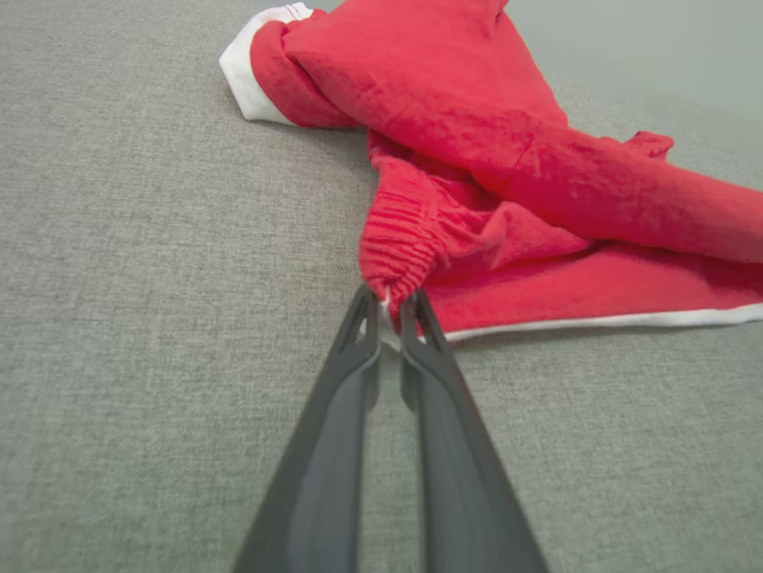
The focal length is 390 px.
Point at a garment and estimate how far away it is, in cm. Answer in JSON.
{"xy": [539, 220], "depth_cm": 14.9}
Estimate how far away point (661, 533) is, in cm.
11.2
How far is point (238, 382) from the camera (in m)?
0.11
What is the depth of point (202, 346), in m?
0.11
